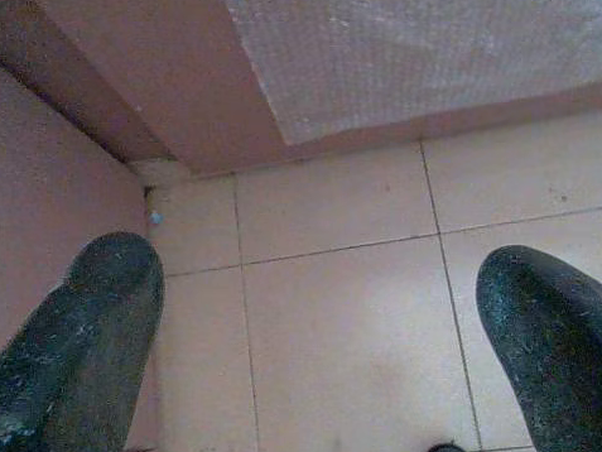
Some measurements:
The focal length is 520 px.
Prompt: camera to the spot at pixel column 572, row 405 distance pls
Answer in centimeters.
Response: 7.4

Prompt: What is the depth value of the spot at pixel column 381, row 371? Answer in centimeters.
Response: 69.2

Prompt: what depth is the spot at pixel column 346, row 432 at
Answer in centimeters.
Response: 67.9

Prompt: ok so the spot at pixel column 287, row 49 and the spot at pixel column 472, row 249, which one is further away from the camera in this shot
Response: spot at pixel column 472, row 249

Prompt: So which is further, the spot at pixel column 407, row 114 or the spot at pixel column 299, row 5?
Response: spot at pixel column 407, row 114

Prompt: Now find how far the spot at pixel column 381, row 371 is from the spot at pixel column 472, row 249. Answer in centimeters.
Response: 21.3

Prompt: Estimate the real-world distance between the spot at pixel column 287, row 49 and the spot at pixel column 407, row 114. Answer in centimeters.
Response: 20.7

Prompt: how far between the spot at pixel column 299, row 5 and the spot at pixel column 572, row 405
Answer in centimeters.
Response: 41.1

